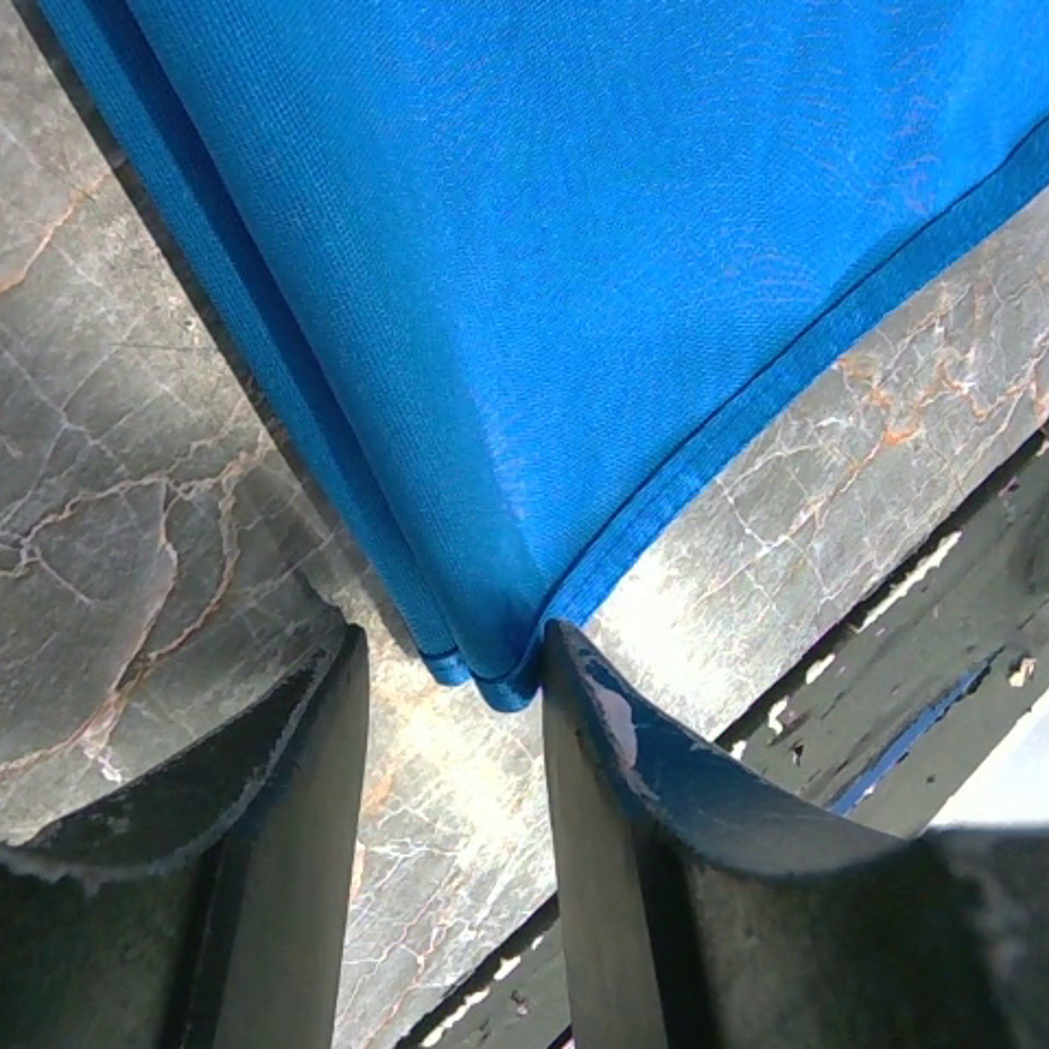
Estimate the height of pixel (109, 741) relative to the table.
About 0.0 inches.
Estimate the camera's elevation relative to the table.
About 4.6 inches.
